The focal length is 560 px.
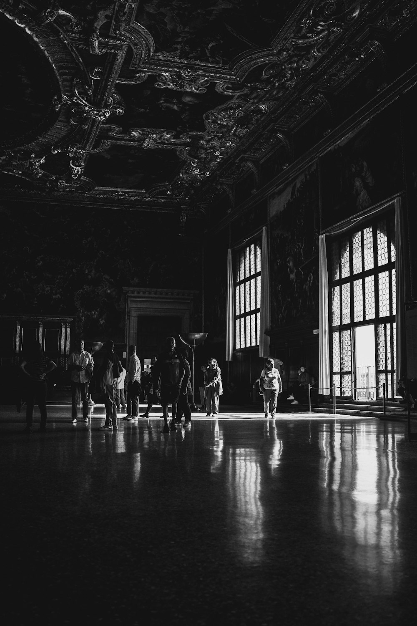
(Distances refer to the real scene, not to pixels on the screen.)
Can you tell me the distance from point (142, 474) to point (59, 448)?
247 centimetres

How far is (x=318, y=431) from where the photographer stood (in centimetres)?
995

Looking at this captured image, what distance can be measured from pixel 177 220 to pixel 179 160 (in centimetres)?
527

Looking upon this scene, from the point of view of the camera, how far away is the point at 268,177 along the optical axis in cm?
2080

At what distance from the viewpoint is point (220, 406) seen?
21.9 meters

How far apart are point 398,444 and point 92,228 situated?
68.6 ft

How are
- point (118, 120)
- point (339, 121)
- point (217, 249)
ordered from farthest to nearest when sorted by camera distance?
point (217, 249) > point (118, 120) > point (339, 121)

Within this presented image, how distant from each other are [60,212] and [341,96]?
584 inches

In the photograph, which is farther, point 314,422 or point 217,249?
point 217,249

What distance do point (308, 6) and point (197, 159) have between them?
387 inches

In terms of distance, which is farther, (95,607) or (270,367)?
(270,367)

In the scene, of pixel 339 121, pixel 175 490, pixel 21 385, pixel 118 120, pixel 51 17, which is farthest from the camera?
pixel 118 120

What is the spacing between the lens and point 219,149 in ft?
69.5

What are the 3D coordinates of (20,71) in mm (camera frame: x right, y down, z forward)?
(-5215, -6670, 15547)

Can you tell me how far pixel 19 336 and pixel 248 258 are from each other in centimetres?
1072

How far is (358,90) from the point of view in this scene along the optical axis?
48.8ft

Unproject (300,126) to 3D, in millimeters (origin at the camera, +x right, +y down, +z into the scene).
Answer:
(2980, -6020, 18109)

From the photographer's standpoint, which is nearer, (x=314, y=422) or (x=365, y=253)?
(x=314, y=422)

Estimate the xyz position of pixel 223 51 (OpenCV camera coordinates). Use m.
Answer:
(0.39, -6.76, 14.50)

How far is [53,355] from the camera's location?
2530 centimetres

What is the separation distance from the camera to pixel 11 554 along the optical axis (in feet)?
9.52

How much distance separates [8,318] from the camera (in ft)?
81.6

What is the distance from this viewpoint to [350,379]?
15695mm
